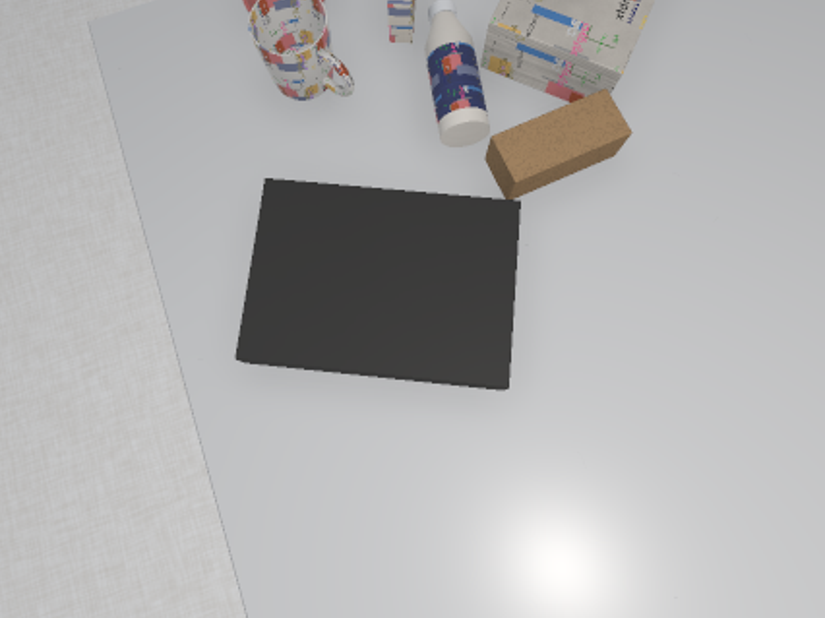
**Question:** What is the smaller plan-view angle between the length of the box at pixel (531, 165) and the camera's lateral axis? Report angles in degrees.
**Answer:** 24

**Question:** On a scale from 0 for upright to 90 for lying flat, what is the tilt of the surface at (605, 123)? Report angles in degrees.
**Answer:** 90

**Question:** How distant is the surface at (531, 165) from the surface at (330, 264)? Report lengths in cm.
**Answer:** 21.4

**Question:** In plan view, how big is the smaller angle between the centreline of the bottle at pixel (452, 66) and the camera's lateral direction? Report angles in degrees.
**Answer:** 81

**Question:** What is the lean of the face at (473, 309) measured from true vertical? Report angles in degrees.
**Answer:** 90

